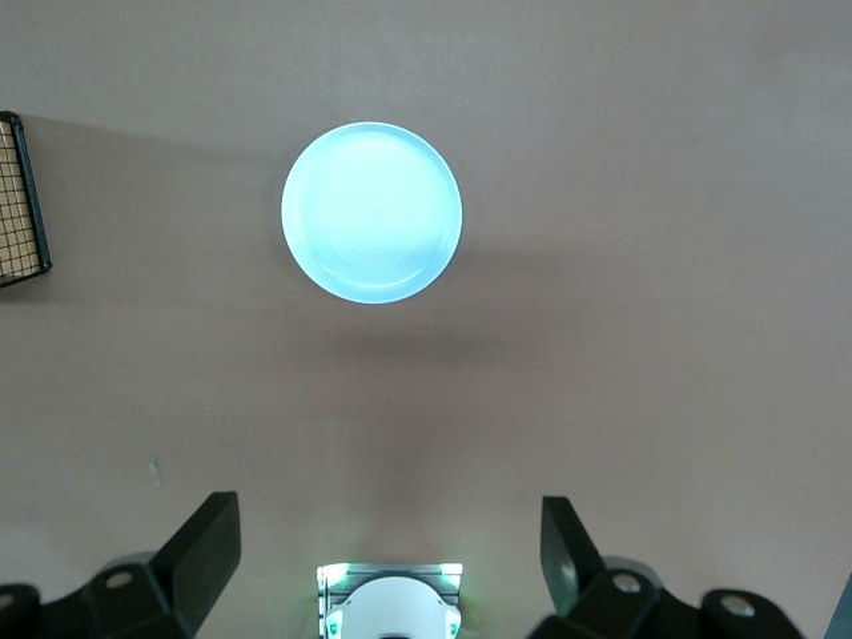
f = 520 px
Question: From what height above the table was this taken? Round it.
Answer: The lens's height over the table is 56 centimetres.

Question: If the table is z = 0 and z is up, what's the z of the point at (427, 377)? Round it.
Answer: The point at (427, 377) is 0 centimetres above the table.

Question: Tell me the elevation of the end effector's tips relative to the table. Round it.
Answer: The tool tip's height over the table is 42 centimetres.

